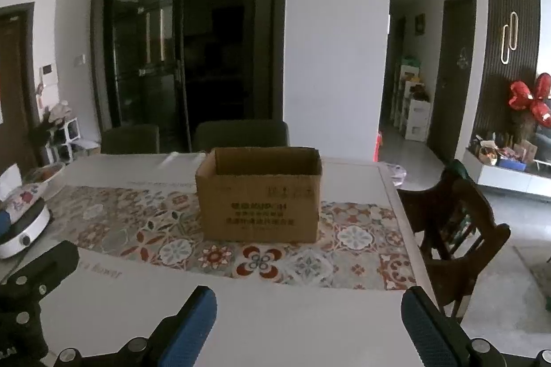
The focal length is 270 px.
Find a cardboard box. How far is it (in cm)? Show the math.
Pixel: (256, 195)
Edges: (197, 194), (319, 195)
Size in the image = √((319 − 197)² + (195 − 194)²) = 122 px
Physical size ≈ 22.2 cm
Distance = focal length × physical size ÷ size in the image = 270 × 22.2 ÷ 122 = 49.1 cm
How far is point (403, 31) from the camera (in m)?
3.75
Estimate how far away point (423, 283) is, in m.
0.46
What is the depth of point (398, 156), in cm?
305.5
